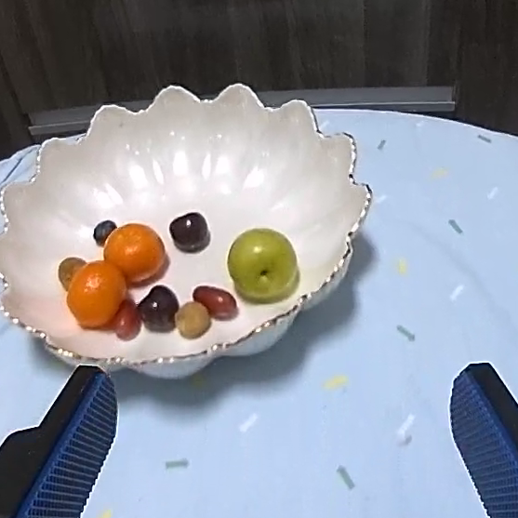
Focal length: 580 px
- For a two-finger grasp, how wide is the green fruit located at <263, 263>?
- 1.9 inches.
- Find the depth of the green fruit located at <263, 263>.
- 15.0 inches.
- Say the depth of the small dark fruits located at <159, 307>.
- 15.1 inches.
